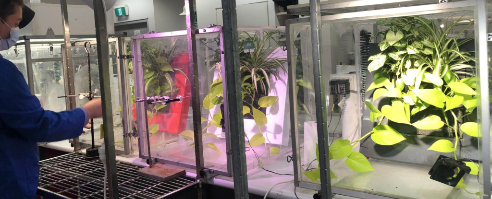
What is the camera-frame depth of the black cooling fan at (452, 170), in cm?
154.8
